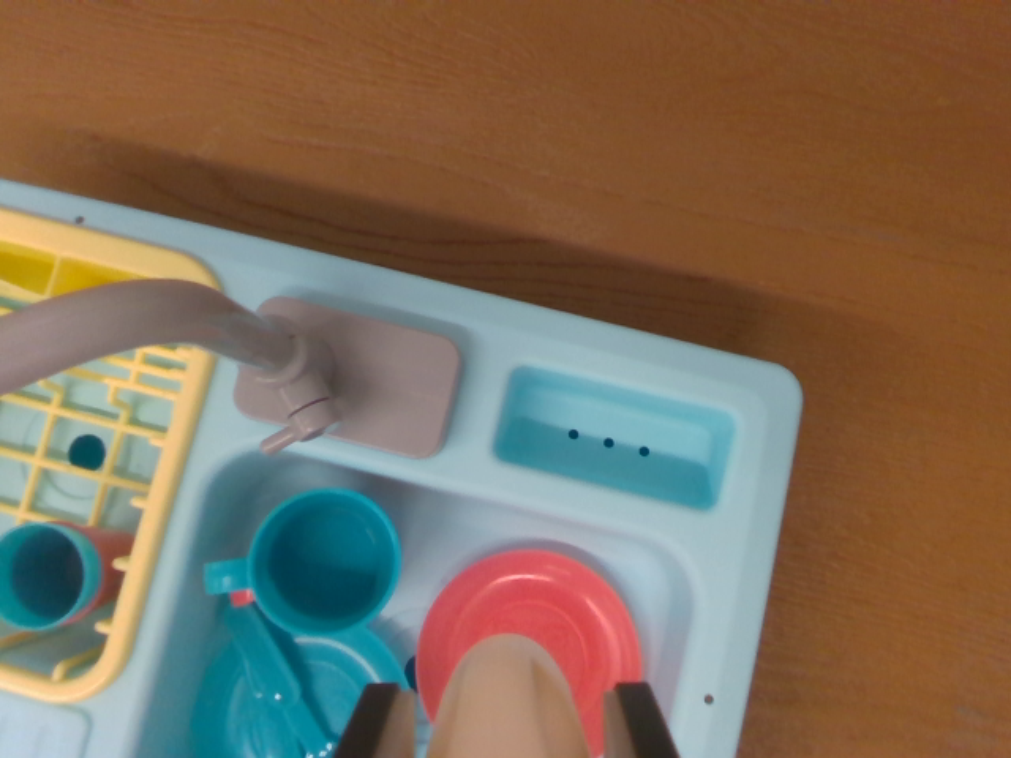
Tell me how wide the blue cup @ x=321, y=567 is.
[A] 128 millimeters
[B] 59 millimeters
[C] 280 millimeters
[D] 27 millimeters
B
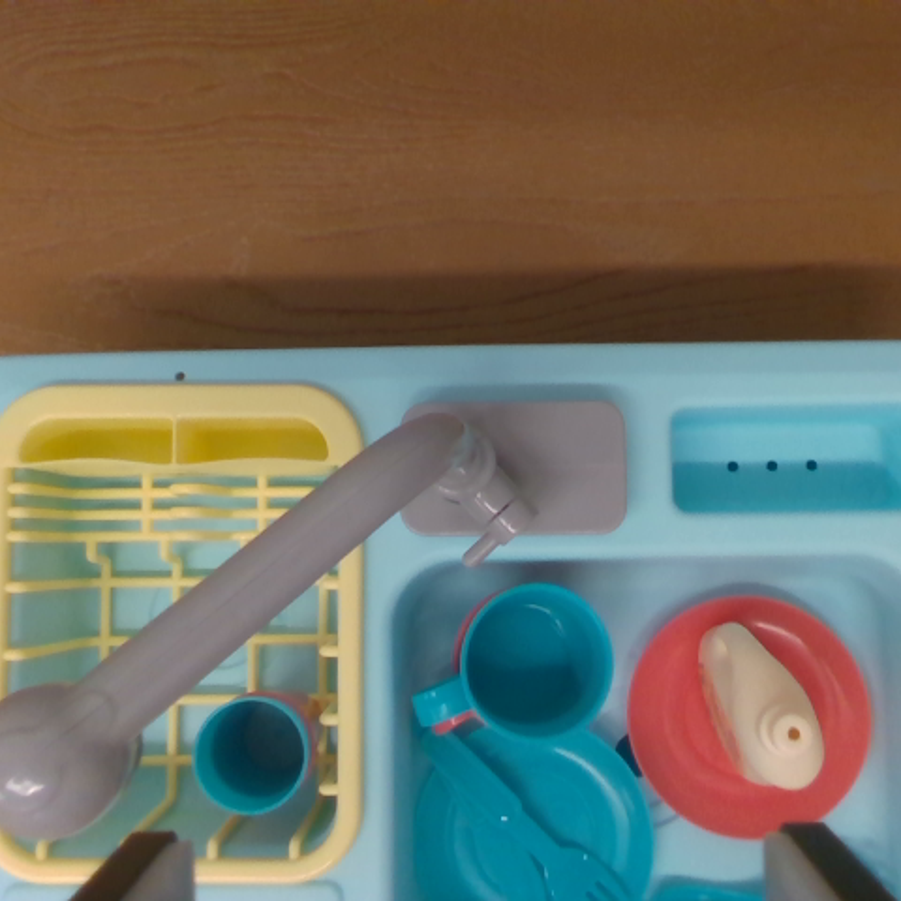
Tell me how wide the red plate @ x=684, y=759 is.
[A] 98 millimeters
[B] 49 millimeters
A
